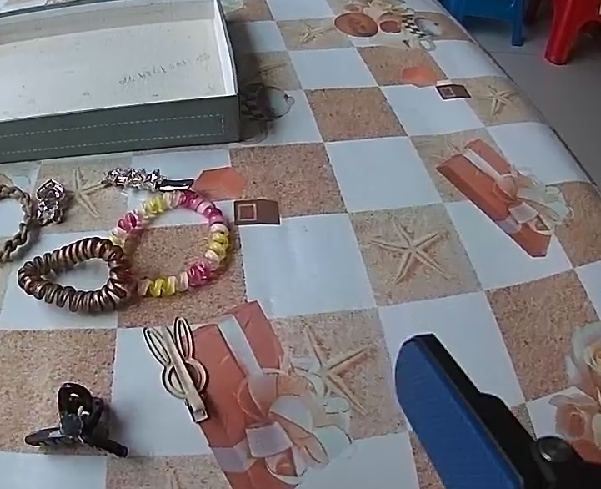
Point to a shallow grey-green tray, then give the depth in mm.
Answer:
(58, 131), 300 mm

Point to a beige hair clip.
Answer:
(183, 369)

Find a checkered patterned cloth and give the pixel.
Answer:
[400,227]

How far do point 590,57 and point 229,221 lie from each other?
2066 mm

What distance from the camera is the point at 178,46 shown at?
42.2 cm

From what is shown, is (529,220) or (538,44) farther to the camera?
(538,44)

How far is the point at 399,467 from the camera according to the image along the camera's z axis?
20.3 centimetres

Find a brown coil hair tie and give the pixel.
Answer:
(75, 274)

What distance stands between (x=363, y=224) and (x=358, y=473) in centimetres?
14.2

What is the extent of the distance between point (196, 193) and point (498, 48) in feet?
5.753

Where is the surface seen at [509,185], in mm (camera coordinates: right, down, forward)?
(142, -35, 322)

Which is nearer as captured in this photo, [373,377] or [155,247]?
[373,377]

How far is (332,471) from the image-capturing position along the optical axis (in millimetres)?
200

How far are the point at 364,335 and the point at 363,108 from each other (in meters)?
0.194

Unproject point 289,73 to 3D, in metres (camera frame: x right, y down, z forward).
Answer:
(-0.006, -0.139, 0.404)

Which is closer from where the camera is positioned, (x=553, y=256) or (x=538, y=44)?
(x=553, y=256)

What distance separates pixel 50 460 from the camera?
187 mm

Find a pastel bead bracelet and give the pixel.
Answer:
(192, 248)

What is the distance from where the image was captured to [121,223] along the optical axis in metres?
0.271

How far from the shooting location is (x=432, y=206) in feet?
1.010

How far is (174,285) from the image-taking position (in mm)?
250

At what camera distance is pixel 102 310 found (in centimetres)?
24.1
